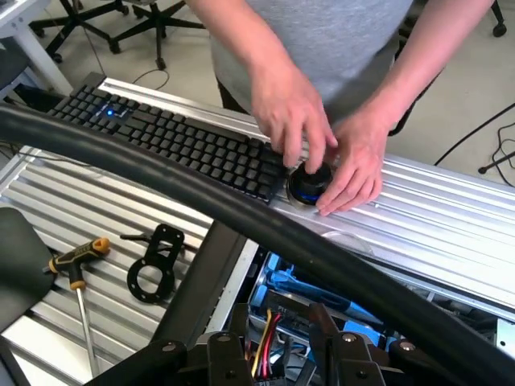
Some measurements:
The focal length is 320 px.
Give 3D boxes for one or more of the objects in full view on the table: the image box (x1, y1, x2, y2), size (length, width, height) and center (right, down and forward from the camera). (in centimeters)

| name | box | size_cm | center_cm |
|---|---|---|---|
| black metal bracket | [121, 224, 184, 303] | [8.9, 7.8, 4.9] | [-13.7, 9.7, 42.2] |

